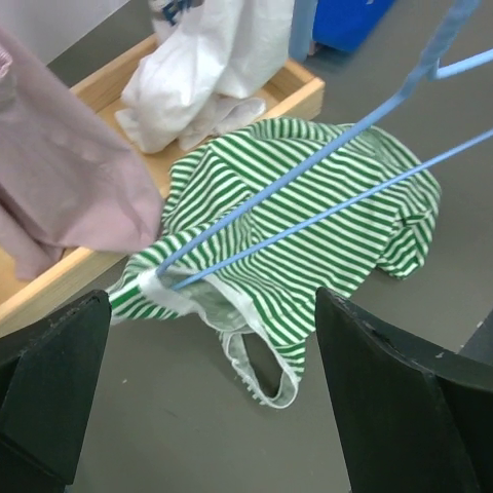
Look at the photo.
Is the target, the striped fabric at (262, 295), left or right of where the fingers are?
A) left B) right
B)
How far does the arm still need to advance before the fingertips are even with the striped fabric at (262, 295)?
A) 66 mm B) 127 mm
B)
